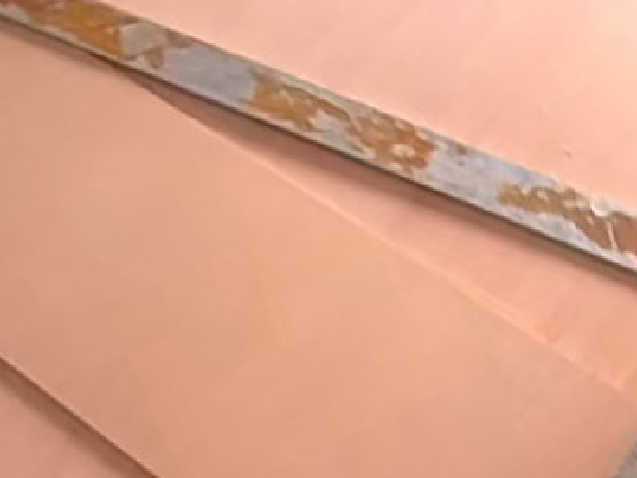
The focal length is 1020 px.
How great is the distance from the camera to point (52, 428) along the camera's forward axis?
2.078 feet

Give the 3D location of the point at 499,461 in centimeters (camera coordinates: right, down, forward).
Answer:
(10.9, 13.3, 59.6)

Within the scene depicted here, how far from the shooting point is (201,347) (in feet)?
2.103

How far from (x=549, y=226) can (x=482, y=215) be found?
0.043 metres

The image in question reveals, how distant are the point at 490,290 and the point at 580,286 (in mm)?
56

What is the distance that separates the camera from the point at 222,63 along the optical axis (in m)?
0.703

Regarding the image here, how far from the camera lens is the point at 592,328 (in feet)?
1.995

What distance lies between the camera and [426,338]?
2.047 ft

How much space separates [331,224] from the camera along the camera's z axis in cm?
65.2

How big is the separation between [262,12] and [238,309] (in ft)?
0.726

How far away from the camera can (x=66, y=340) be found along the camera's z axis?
65.5 centimetres

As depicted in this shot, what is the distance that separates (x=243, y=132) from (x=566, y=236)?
0.223 metres

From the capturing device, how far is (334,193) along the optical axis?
2.157 ft

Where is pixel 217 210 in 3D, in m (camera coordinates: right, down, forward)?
(-0.063, -0.018, 0.667)

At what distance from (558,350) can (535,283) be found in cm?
4.5

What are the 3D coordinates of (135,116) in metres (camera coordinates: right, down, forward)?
(-0.120, -0.082, 0.699)

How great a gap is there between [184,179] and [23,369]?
6.15 inches

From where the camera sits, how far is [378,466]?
60.3 centimetres
